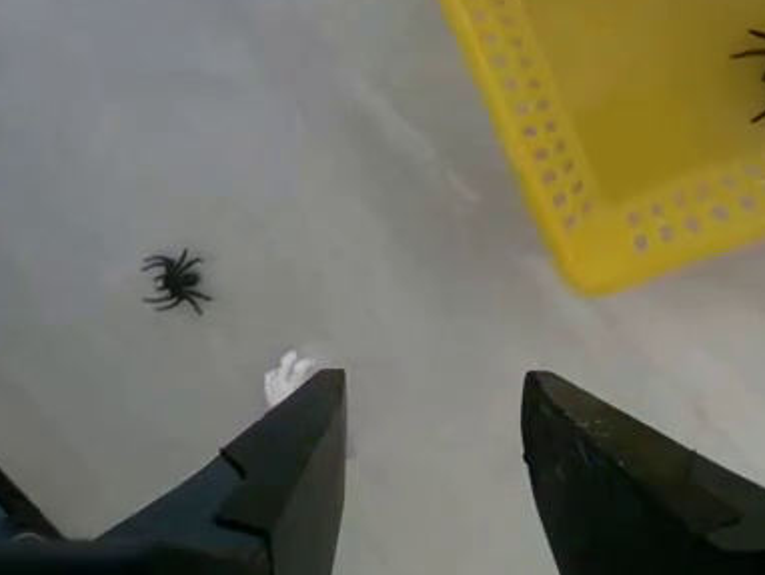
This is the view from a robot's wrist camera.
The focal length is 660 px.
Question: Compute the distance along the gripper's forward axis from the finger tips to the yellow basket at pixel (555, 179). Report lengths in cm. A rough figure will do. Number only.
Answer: 9

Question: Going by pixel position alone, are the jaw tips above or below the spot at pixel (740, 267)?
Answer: below

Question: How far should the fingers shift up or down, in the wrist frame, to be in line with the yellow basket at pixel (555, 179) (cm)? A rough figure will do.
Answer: up: 2

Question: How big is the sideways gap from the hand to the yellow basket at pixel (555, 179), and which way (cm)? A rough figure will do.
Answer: right: 4

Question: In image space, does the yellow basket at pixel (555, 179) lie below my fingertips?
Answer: no

